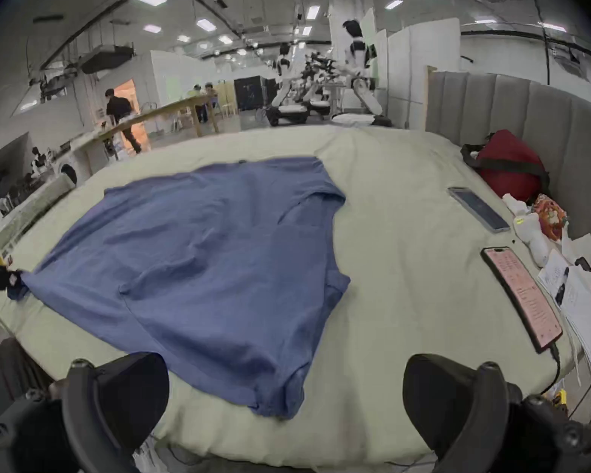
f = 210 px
Determine whether point (456, 289) is positioned farther from the camera than point (143, 195). Yes or no?
Answer:
no
Compute the norm of the vector from point (209, 341) to point (143, 195). Give it in meters.
Answer:
0.430 m
Which sits in front relative to the camera, point (196, 182) or point (138, 91)?
Answer:
point (196, 182)
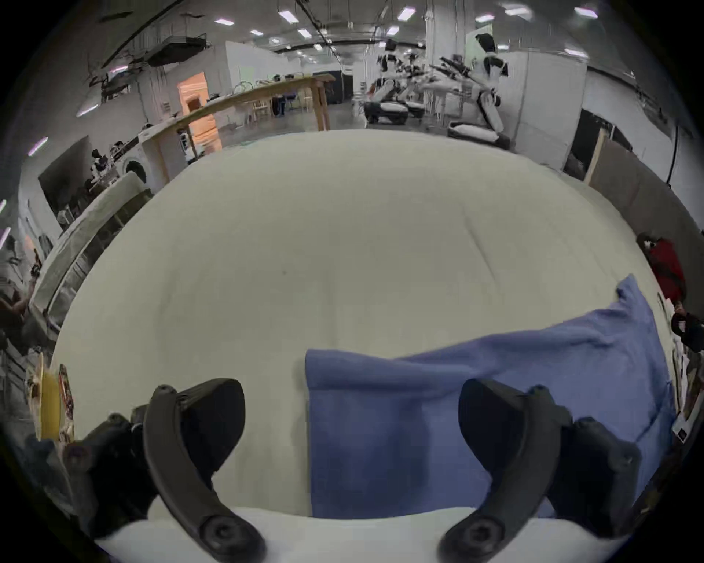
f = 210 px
Determine whether point (388, 148) is positioned farther from the camera than point (480, 318). Yes or no?
Answer:
yes
Compute the norm of the vector from point (388, 148) to point (480, 318). Give it in meters.
Answer:
0.477 m
Which sits in front relative to the camera, point (347, 387) or point (527, 291)?
Answer:
point (347, 387)
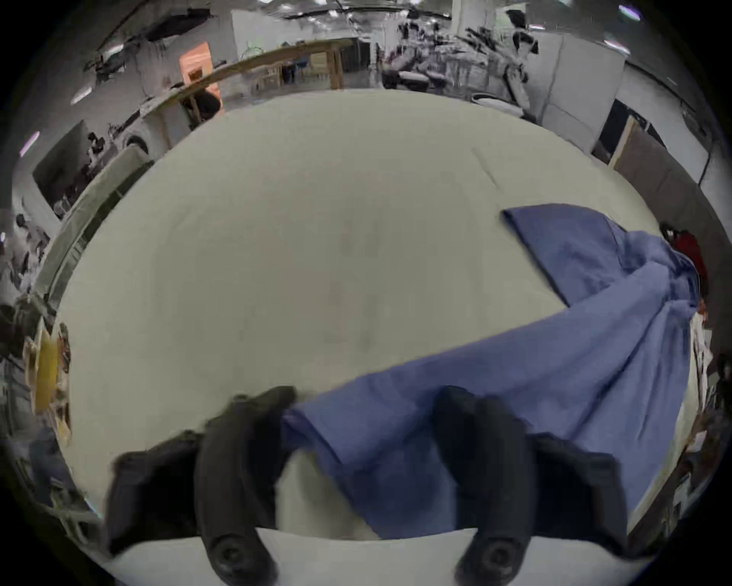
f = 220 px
Determine whether point (284, 202) is positioned farther from the camera than point (316, 273). Yes or no?
Answer:
yes
Compute the norm of the vector from point (284, 202) to point (347, 168). Give it in meters.
Answer:
0.078 m
Which sits in front relative to the camera, point (347, 168) or point (350, 291)?
Answer:
point (350, 291)
